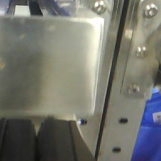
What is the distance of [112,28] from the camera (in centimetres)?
34.4

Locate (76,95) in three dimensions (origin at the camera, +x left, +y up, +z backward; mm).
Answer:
(2, -10, -203)

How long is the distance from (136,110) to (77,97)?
0.705 feet

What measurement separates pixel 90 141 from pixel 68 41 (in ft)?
0.849

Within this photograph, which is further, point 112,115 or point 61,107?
point 112,115

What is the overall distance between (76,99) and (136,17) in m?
0.170

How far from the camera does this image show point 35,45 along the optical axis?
18.4 cm

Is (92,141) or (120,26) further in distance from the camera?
(92,141)

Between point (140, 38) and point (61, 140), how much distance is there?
276mm

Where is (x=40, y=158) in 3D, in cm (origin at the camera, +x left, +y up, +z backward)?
(1.1, -2.2, -8.6)

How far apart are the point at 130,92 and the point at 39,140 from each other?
0.297 metres

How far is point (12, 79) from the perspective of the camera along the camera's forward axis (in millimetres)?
189

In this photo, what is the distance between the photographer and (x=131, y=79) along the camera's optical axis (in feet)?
1.240

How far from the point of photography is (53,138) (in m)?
0.097

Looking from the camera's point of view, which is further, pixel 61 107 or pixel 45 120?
pixel 61 107

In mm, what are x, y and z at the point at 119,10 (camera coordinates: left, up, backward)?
(-40, 74, -333)

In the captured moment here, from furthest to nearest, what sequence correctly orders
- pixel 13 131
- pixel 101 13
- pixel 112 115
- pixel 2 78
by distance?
1. pixel 112 115
2. pixel 101 13
3. pixel 2 78
4. pixel 13 131

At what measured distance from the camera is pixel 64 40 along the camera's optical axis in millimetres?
187

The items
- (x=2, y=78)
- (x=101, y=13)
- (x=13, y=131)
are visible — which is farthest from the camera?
(x=101, y=13)

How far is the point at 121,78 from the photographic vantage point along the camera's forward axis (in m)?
0.380

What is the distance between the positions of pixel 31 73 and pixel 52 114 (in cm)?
3.3

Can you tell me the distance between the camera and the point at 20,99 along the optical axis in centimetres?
19.6

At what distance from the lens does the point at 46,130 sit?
10.1 cm
